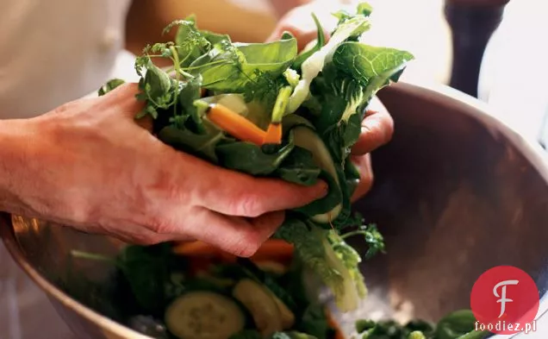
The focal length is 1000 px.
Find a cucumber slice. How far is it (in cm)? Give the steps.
Location: (321, 161)
Opposite edges: (304, 125), (334, 219)
Apparent size = √((334 − 304)² + (219 − 125)²) = 99 px
Actual size ≈ 6.7 cm
Depth = focal length × actual size / apparent size = 1000 × 6.7 / 99 = 67.7 cm
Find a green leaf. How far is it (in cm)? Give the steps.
Location: (243, 64)
Opposite edges: (190, 73), (296, 52)
Apparent size = √((296 − 190)² + (73 − 52)²) = 108 px
Actual size ≈ 7.3 cm
Depth = focal length × actual size / apparent size = 1000 × 7.3 / 108 = 67.6 cm
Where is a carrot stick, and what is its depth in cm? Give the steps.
Location: (235, 124)
Opposite edges: (207, 109), (264, 140)
Apparent size = √((264 − 207)² + (140 − 109)²) = 65 px
Actual size ≈ 4.2 cm
Depth = focal length × actual size / apparent size = 1000 × 4.2 / 65 = 64.6 cm
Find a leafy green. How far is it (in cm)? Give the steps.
Location: (324, 56)
Opposite edges: (288, 112), (360, 14)
Apparent size = √((360 − 288)² + (112 − 14)²) = 122 px
Actual size ≈ 8.2 cm
Depth = focal length × actual size / apparent size = 1000 × 8.2 / 122 = 67.2 cm
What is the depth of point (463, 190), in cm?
85.2
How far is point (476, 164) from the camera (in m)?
0.845
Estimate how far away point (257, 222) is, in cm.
67.9
